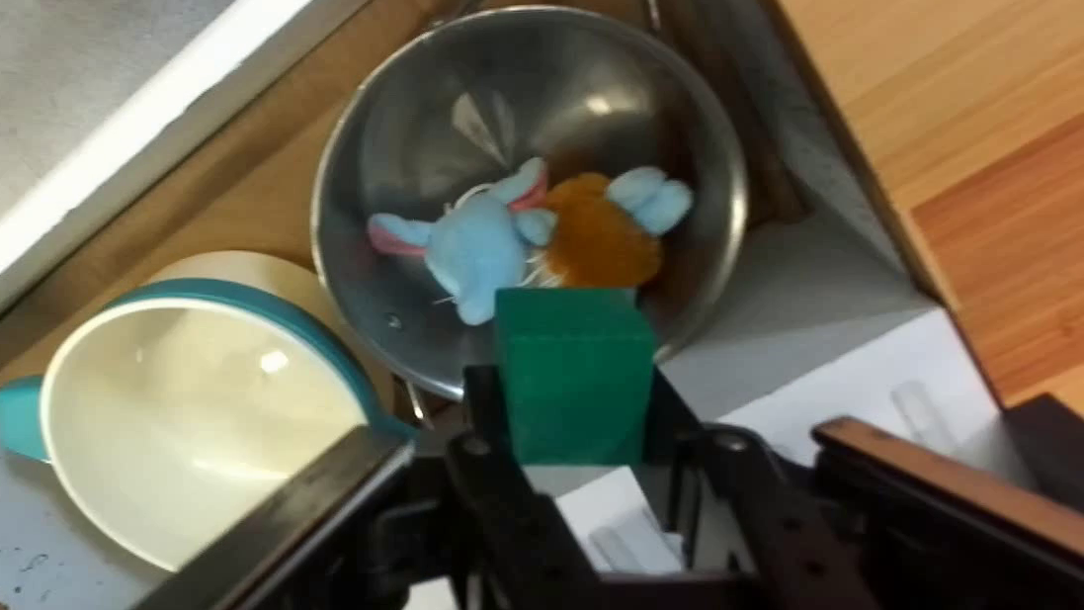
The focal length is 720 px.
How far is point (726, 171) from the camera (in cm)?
21.3
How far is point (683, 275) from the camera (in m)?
0.24
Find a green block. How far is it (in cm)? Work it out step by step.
Pixel: (576, 347)
Edges: (501, 377), (651, 377)
Size in pixels = 651 − 501 = 150 px
Actual size ≈ 2.9 cm
Depth = focal length × actual size ÷ size in pixels = 720 × 2.9 ÷ 150 = 13.9 cm
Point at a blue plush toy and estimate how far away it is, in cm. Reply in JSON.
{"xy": [479, 243], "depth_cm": 25.6}
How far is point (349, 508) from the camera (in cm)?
10.6
